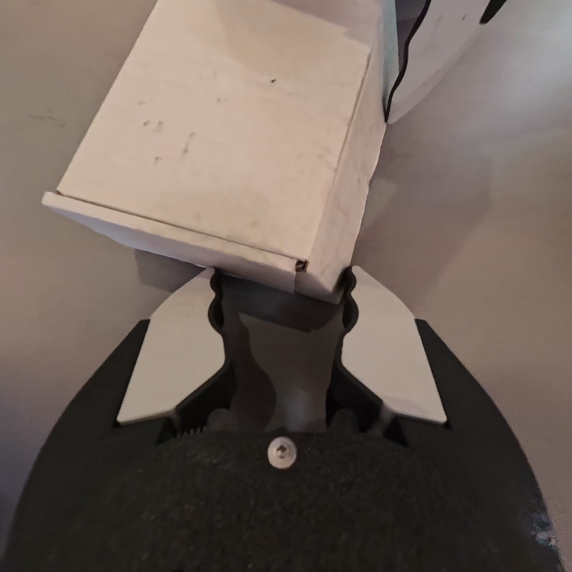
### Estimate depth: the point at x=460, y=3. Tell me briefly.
Around 3.6 in.

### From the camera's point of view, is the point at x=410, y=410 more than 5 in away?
No.

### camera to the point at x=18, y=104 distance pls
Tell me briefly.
6.5 in from the camera.

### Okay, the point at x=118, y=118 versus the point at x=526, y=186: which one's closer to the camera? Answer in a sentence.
It looks like the point at x=118, y=118 is nearer.

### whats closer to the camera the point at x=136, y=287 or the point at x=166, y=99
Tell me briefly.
the point at x=166, y=99

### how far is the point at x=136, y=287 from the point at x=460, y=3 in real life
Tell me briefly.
About 7.8 in apart.

